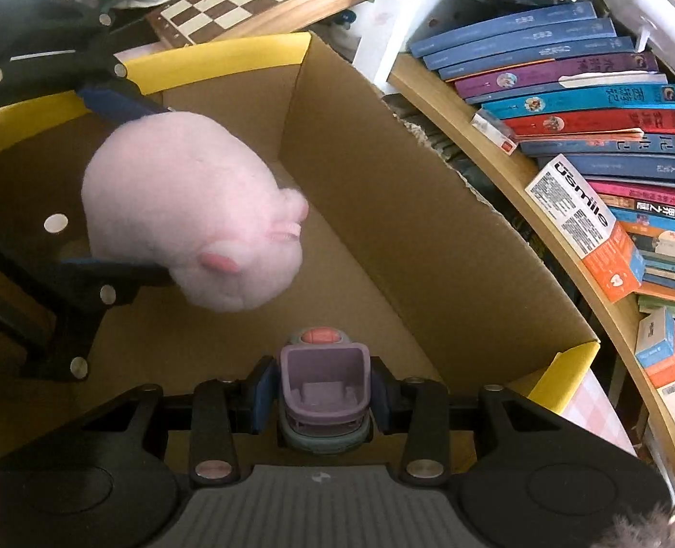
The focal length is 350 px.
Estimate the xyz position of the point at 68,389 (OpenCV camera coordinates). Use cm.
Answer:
(-15.6, 6.8, 15.9)

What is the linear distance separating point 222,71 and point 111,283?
13.8 centimetres

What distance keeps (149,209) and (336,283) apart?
0.488 ft

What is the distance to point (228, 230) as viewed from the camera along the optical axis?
0.379ft

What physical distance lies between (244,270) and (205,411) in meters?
0.055

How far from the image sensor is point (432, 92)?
35.1 centimetres

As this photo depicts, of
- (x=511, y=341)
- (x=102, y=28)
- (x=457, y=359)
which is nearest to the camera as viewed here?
(x=102, y=28)

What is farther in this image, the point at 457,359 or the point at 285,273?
the point at 457,359

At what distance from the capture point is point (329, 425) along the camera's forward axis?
0.121 meters

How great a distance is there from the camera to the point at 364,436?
0.124m

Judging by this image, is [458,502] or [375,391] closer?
[458,502]

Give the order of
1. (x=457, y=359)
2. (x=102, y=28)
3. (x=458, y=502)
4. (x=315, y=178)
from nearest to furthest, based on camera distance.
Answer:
(x=458, y=502)
(x=102, y=28)
(x=457, y=359)
(x=315, y=178)

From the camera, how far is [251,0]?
28.5 cm

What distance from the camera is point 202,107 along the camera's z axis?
0.189m

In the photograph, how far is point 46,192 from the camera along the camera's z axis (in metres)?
0.156

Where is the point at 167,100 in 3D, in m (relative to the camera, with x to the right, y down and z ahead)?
(-0.093, -0.098, 0.168)

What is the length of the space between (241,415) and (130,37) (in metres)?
0.464

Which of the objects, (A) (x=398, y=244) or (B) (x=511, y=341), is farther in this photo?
(A) (x=398, y=244)

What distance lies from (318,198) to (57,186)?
0.180 metres

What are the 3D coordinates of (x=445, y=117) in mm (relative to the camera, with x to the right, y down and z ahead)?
(111, -159, 332)

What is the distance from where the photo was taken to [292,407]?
116 mm

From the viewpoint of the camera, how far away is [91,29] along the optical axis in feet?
0.305

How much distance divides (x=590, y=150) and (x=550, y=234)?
0.101m
